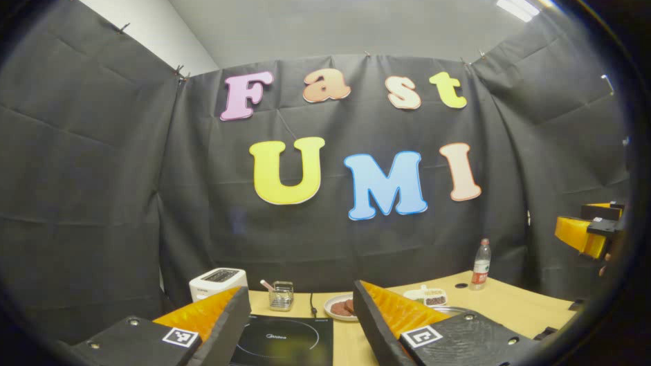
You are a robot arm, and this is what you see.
Given the spot at pixel 250,79 and the spot at pixel 187,299, the farther one from the lens is the spot at pixel 250,79.
The distance from the camera to the spot at pixel 366,138 is 105.4 cm.
The camera sees the spot at pixel 446,254 at a depth of 92.9 cm.
Looking through the camera, the spot at pixel 368,262 is about 94.3 cm away.
The z-distance from the camera to the spot at pixel 187,170 is 96.9 cm.
The distance separating the spot at pixel 210,212 and the spot at pixel 250,79 is roughly 89.7 cm.
